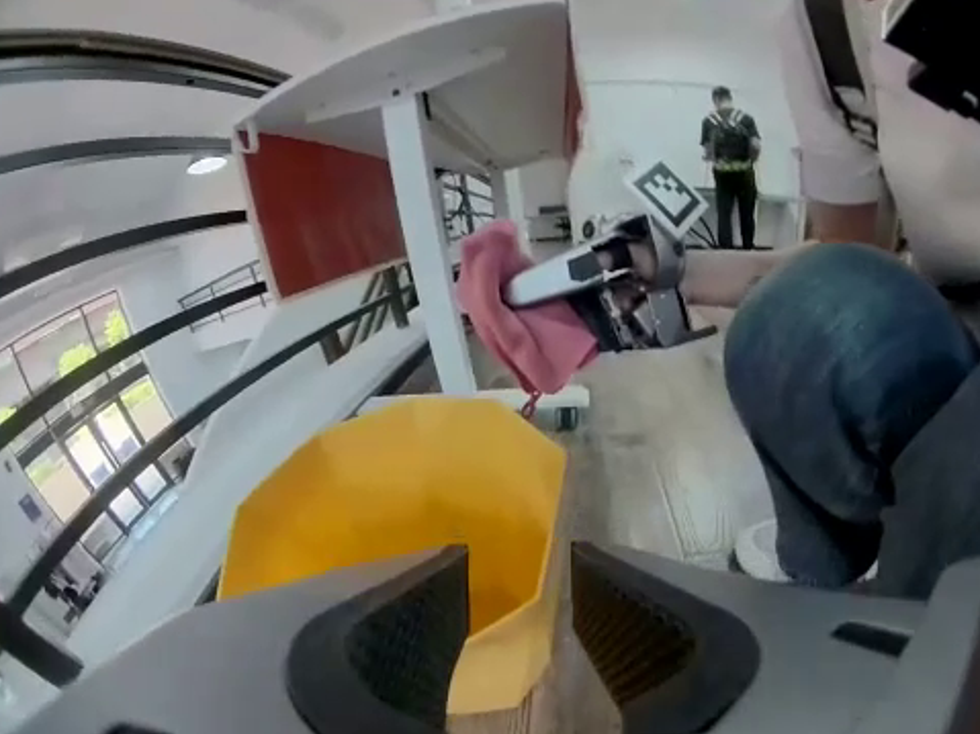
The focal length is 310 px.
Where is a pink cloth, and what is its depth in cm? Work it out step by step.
Location: (543, 342)
Opposite edges: (467, 239), (568, 381)
Size in the image = sqrt((568 - 467)**2 + (381 - 239)**2) = 174 px
True size ~ 12.8 cm
Depth = focal length * true size / size in the image = 310 * 12.8 / 174 = 22.8 cm
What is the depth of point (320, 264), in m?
0.63
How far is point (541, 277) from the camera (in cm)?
22.1
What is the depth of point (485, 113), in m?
0.60
